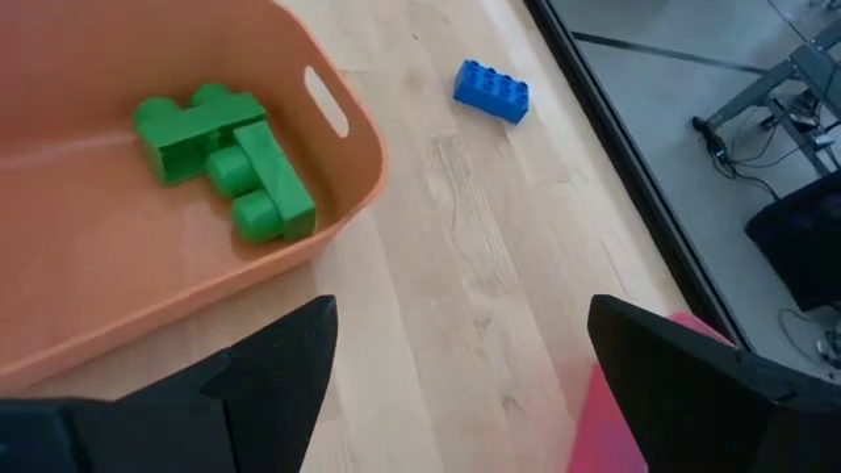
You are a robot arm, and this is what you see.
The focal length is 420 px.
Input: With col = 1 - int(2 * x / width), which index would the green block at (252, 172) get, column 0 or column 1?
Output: column 1
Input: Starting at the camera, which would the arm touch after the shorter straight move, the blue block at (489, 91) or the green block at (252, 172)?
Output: the green block
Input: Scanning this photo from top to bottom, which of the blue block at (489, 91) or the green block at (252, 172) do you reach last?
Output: the green block
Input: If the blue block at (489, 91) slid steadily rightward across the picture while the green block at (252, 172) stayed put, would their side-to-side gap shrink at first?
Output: no
